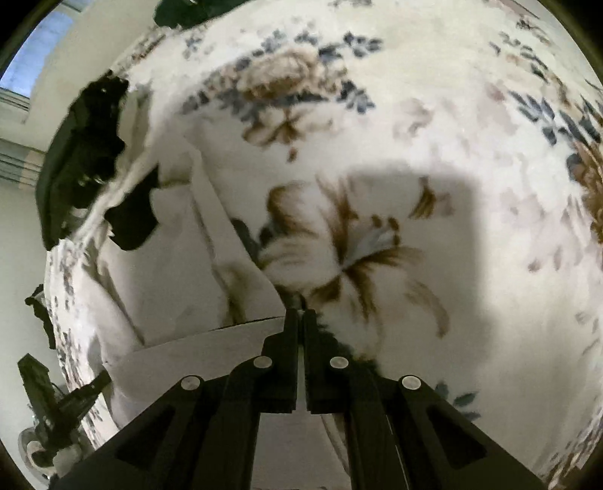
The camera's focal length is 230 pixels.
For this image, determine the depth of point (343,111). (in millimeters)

170 millimeters

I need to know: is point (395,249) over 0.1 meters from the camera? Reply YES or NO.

YES

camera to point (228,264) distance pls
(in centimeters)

17.2 centimeters

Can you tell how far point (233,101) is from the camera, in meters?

0.216 meters

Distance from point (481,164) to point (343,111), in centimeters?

12.0 centimeters

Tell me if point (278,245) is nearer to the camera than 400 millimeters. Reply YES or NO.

YES

